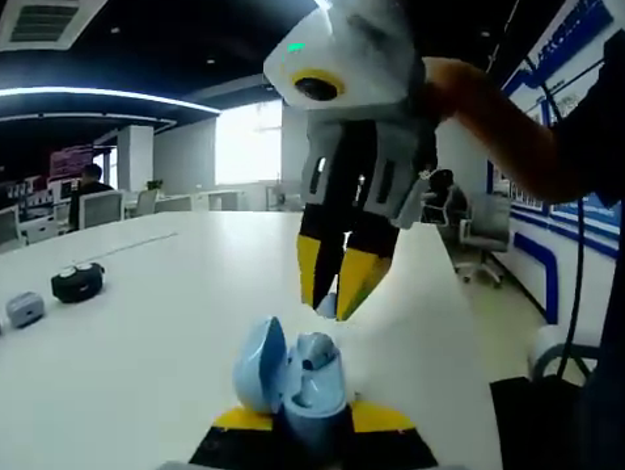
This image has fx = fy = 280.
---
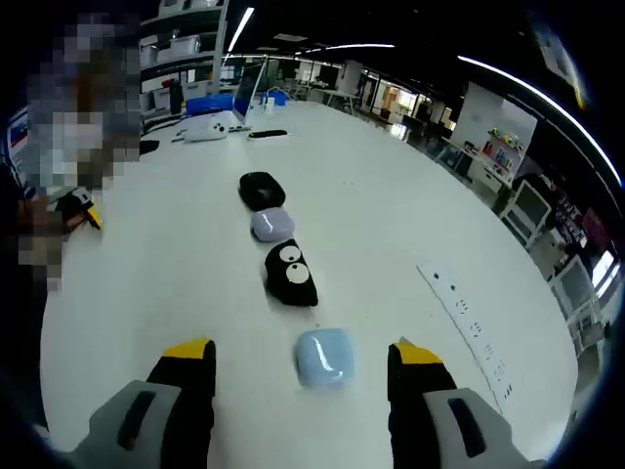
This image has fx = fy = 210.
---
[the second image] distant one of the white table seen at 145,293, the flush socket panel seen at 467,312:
the flush socket panel
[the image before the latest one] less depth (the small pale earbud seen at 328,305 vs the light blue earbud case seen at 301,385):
the light blue earbud case
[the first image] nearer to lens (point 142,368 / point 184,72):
point 142,368
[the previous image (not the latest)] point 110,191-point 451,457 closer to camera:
point 451,457
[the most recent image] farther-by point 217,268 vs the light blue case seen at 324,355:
6.6 cm
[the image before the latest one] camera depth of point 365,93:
12.4 cm
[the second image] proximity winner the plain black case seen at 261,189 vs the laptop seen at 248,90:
the plain black case
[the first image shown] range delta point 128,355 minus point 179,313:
-6.8 cm
